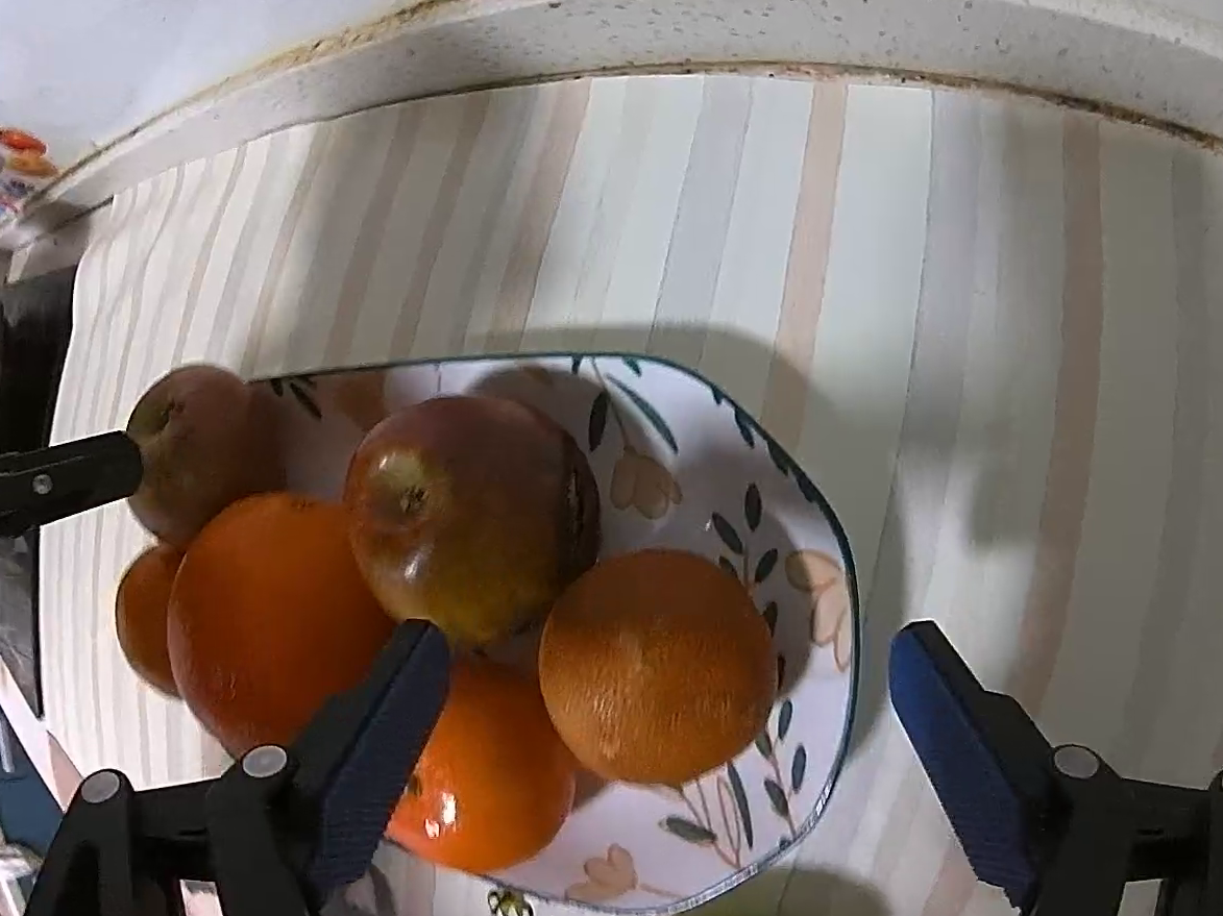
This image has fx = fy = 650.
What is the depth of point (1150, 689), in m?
0.14
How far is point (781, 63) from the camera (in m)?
0.19
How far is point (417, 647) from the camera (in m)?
0.10
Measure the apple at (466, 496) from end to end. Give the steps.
Physical span ≈ 6.1 cm
Edge pixels: (428, 399), (522, 635)
Span in pixels = √((522 − 428)² + (635 − 399)²) = 254 px
